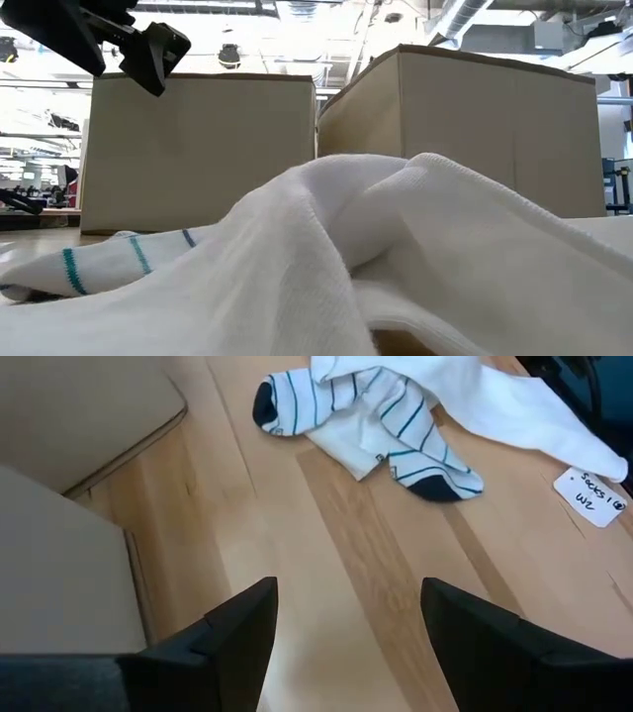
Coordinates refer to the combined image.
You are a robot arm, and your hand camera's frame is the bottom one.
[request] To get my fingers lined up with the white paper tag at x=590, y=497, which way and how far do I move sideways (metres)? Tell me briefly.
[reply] 0.203 m right.
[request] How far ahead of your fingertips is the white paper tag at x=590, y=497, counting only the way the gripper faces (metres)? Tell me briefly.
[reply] About 0.150 m.
